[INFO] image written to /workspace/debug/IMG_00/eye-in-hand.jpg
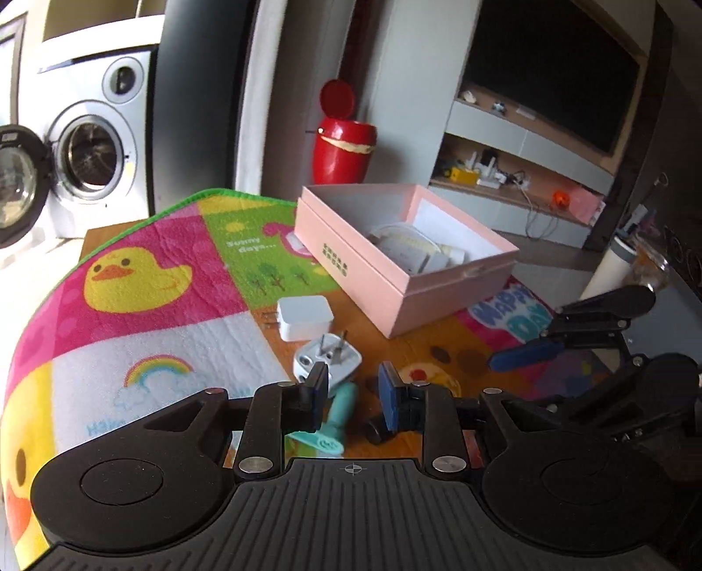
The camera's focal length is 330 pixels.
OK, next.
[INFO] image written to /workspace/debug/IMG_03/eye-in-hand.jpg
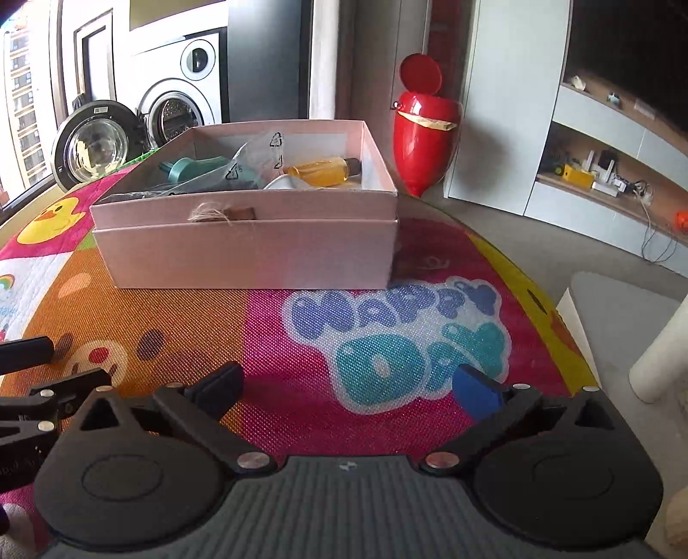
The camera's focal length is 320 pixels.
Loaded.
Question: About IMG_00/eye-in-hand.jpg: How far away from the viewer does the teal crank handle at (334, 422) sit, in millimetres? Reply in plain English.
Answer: 201 mm from the camera.

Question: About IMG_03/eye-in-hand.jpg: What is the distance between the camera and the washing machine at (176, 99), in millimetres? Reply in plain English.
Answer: About 1110 mm.

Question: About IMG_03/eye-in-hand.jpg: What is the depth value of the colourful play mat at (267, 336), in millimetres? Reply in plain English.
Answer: I'd say 176 mm.

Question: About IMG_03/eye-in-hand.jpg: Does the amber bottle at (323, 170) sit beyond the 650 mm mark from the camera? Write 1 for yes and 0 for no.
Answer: 0

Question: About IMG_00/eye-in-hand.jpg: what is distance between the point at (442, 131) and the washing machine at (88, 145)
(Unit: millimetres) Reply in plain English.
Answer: Roughly 1774 mm in a straight line.

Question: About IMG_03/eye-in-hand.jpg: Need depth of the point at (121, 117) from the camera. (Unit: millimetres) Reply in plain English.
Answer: Around 1060 mm.

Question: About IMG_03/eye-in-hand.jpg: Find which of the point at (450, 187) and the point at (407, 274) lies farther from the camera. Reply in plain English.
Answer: The point at (450, 187) is further.

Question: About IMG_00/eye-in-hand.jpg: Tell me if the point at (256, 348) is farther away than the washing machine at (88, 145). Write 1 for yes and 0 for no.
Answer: 0

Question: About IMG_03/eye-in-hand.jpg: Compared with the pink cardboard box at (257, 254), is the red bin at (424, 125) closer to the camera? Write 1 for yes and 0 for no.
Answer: 0

